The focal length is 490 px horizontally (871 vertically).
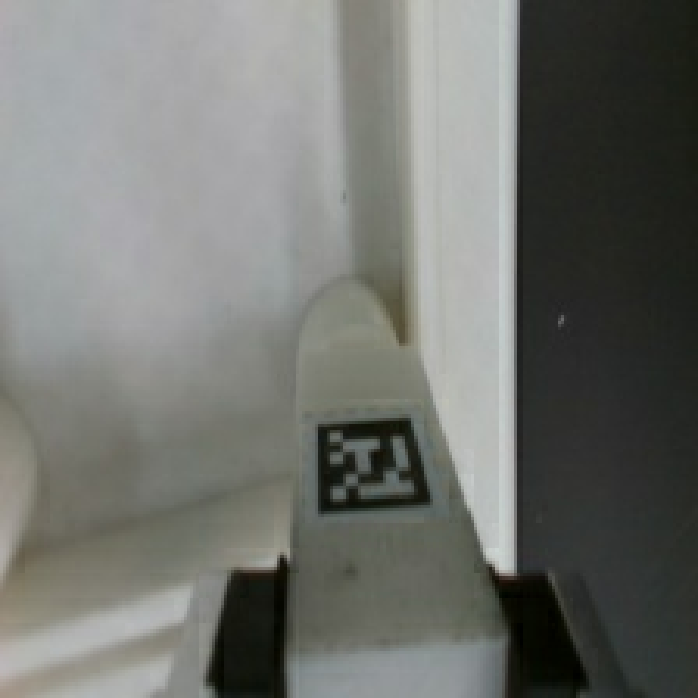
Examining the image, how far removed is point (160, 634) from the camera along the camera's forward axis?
0.479ft

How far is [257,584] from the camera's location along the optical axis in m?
0.076

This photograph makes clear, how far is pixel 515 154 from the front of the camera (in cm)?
15.5

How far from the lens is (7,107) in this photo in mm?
132

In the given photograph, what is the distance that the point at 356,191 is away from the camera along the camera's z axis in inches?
5.79

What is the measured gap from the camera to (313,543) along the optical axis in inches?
2.94

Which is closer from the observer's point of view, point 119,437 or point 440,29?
point 440,29

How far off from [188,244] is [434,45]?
0.077 m

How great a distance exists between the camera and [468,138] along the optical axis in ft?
0.403

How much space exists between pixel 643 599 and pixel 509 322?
0.113m

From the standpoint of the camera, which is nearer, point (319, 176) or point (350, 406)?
point (350, 406)

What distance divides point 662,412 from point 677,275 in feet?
0.096

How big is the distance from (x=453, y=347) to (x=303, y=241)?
48 millimetres

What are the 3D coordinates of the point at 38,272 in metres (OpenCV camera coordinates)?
(-0.090, -0.011, 0.141)

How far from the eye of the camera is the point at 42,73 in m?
0.131

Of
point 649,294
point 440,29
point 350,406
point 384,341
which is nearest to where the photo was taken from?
point 350,406

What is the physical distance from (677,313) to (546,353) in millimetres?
49

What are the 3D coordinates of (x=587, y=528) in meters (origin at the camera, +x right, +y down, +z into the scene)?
(0.088, 0.039, 0.186)

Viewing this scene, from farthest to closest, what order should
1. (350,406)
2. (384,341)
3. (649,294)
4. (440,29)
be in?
1. (649,294)
2. (384,341)
3. (440,29)
4. (350,406)

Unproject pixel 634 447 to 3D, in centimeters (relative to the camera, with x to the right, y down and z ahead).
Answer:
(10.3, 2.1, 18.2)

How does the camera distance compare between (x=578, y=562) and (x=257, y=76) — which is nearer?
(x=257, y=76)

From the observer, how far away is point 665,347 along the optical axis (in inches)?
6.91
